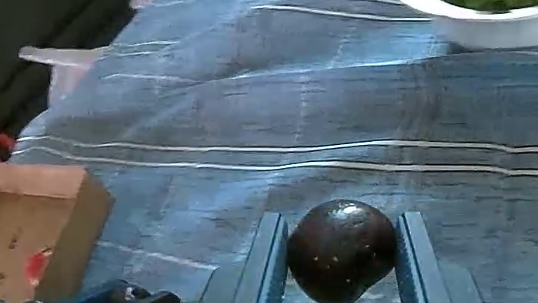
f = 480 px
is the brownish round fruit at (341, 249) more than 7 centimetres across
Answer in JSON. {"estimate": false}
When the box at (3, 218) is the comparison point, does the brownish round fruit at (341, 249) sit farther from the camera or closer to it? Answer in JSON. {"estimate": "closer"}
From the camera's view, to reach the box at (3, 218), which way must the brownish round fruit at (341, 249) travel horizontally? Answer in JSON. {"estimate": "left"}
